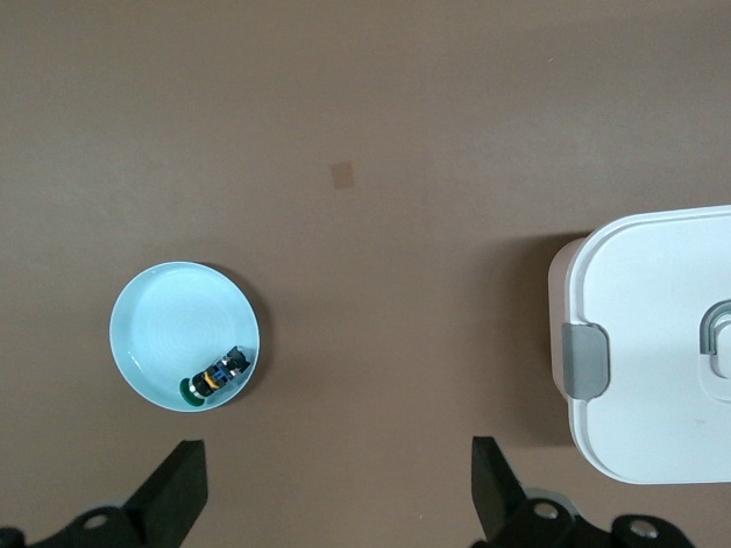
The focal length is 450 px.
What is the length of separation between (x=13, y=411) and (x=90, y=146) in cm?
36.1

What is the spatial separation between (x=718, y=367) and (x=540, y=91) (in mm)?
327

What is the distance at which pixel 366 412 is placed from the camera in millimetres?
554

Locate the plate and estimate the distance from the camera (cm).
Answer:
[169,320], 55.8 cm

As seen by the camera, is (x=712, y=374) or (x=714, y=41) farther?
(x=714, y=41)

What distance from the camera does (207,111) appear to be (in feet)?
1.742

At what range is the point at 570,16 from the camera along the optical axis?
1.613 ft

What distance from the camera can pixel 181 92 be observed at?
0.531 m

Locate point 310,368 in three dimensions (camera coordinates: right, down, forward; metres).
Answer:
(-0.068, 0.116, 0.553)

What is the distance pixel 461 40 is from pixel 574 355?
1.182ft

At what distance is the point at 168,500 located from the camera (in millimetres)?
121

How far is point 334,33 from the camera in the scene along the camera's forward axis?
51.2cm

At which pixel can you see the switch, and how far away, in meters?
(219,376), 0.523 meters

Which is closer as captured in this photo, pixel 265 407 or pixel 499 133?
pixel 499 133

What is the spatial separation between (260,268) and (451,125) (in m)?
0.279

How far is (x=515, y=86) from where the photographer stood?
0.503m

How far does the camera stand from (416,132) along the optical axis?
0.516 metres

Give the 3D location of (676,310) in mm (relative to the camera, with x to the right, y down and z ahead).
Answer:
(257, 30, 367)
